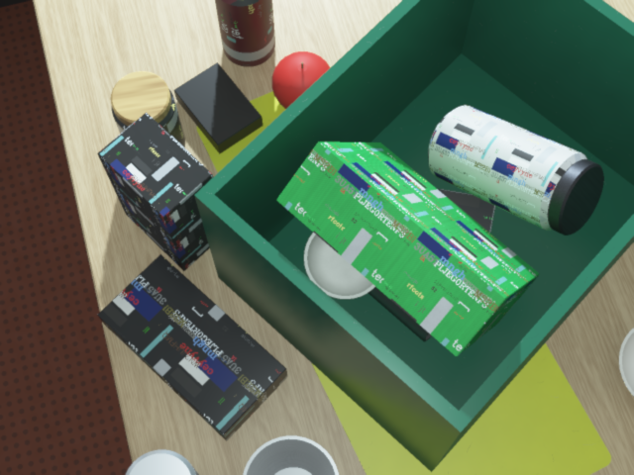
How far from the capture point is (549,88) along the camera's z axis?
108.5cm

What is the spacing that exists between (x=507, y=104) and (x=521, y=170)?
26.7 cm

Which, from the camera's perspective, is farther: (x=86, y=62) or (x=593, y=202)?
(x=86, y=62)

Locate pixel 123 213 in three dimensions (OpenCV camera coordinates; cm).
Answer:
(-21.3, -2.7, 109.8)

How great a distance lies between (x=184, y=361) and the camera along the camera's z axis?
39.35 inches

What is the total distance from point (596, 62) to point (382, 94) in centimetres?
21.6

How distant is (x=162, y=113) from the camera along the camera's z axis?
101.7 centimetres

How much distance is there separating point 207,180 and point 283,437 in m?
0.251

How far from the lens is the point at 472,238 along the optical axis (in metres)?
0.873

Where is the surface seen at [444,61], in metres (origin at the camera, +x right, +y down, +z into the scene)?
(0.144, -0.199, 1.135)

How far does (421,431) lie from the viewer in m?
0.892

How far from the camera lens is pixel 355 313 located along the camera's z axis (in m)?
1.052

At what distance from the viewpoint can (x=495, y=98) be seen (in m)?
1.144

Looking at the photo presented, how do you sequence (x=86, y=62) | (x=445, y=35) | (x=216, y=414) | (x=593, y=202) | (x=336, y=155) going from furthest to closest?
(x=86, y=62), (x=445, y=35), (x=216, y=414), (x=593, y=202), (x=336, y=155)

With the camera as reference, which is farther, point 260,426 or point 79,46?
point 79,46

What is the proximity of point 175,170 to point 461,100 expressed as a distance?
0.369 m

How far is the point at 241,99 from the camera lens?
3.678ft

